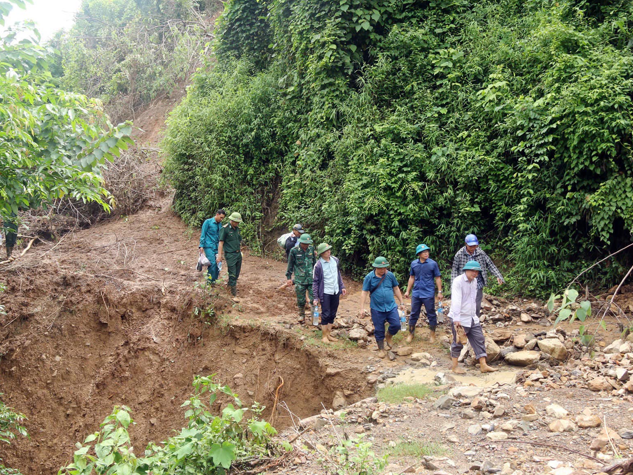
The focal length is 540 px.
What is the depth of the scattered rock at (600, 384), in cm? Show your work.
Edges: (587, 384), (612, 385)
Actual span ≈ 27.5 cm
Apparent span = sqrt((612 - 587)^2 + (385 - 384)^2) = 25 px
Distance from the camera = focal length * actual span / apparent span = 540 * 27.5 / 25 = 594.0 cm
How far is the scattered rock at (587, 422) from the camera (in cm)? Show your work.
Edges: (575, 421), (601, 421)
Actual span ≈ 24.1 cm
Apparent span = 601 - 575 = 26 px
Distance from the camera = focal length * actual span / apparent span = 540 * 24.1 / 26 = 500.5 cm
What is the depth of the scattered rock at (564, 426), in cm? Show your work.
Edges: (548, 425), (576, 425)
Actual span ≈ 26.2 cm
Apparent span = 576 - 548 = 28 px
Distance from the camera = focal length * actual span / apparent span = 540 * 26.2 / 28 = 505.3 cm
